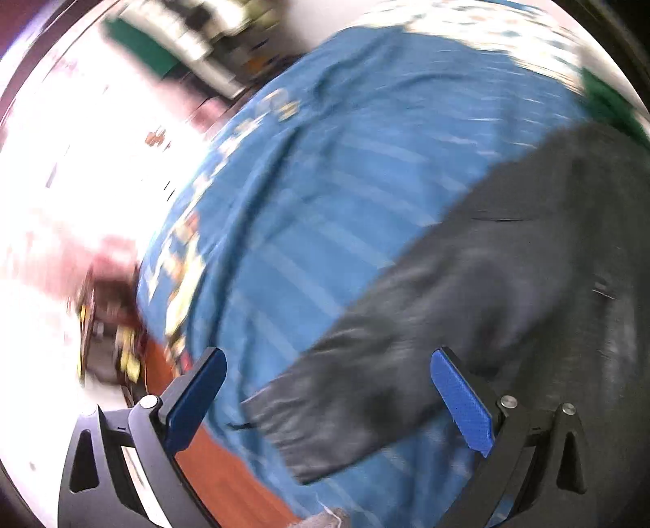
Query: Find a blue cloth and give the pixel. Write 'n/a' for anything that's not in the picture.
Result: (x=325, y=195)
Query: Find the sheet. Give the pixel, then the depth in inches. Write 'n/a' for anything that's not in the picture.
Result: (x=325, y=170), 12.0 inches
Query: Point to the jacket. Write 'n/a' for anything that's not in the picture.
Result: (x=508, y=292)
